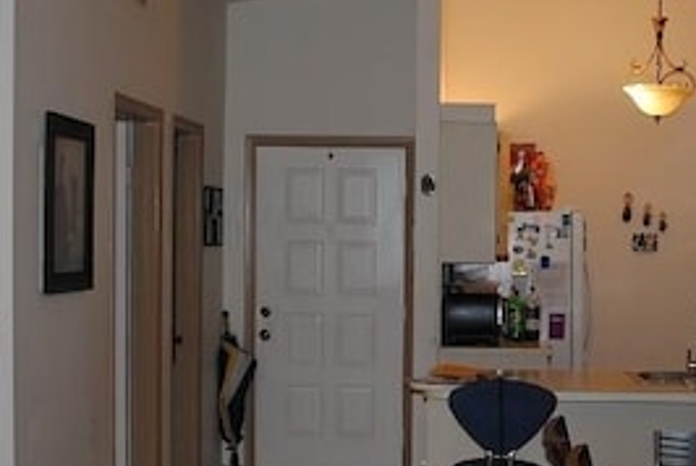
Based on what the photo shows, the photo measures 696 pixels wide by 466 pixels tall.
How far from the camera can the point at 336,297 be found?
7.65m

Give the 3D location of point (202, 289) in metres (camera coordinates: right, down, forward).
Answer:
(-0.79, 0.32, 7.14)

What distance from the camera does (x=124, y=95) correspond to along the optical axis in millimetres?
5471

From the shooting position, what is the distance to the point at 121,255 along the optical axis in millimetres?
6035

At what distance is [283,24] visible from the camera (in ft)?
25.2

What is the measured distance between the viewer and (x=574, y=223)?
23.0 ft

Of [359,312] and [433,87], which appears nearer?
[433,87]

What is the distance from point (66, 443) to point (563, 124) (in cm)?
427

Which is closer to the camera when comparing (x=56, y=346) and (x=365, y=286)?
(x=56, y=346)

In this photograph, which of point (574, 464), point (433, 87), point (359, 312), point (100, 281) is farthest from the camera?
point (359, 312)

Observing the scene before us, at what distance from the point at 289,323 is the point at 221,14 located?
6.04 ft

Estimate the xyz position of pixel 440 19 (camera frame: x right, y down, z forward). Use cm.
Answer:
(48, -109, 655)

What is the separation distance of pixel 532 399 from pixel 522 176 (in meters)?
3.49

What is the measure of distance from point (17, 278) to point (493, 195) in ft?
9.88

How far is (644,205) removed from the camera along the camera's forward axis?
798cm

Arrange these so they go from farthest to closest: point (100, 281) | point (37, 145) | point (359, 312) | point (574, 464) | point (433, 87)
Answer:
point (359, 312), point (433, 87), point (100, 281), point (37, 145), point (574, 464)

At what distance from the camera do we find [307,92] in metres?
7.64

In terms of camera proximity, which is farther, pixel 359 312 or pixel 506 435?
pixel 359 312

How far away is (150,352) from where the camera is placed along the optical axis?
607 centimetres

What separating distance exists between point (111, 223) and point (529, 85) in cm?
352

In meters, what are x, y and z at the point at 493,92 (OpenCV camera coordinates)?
(0.92, -0.89, 8.06)

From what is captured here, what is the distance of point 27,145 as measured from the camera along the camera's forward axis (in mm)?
4325

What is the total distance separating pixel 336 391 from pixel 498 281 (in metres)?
1.38
